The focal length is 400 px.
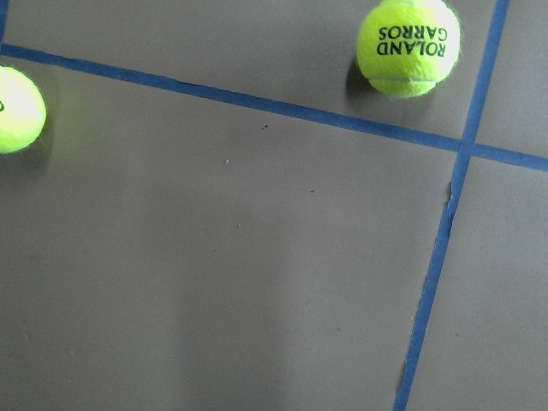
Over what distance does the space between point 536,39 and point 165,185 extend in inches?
12.55

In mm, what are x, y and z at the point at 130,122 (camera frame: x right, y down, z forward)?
(-122, -69, 335)

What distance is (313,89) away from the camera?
0.322 metres

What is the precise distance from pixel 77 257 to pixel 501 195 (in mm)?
359

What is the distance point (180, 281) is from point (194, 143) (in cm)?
11.8

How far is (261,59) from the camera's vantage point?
0.324 metres

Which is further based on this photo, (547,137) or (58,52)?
(58,52)

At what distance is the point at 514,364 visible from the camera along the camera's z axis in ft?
1.057

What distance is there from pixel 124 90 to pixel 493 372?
0.387 meters

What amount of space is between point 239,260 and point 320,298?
0.075m

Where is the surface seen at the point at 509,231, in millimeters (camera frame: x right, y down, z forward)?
(188, 22, 316)

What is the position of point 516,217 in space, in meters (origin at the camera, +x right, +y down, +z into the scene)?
(0.194, 0.011, 0.315)

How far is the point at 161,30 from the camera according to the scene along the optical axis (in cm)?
32.9

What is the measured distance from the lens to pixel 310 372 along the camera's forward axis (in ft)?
1.100

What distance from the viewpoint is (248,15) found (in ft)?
1.059

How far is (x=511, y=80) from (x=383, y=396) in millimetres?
277

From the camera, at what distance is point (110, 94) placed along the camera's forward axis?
33.5 cm

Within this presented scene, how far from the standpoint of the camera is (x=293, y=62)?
322 millimetres

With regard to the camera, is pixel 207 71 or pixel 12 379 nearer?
pixel 207 71

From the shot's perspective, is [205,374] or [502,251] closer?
[502,251]

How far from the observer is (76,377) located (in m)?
0.352
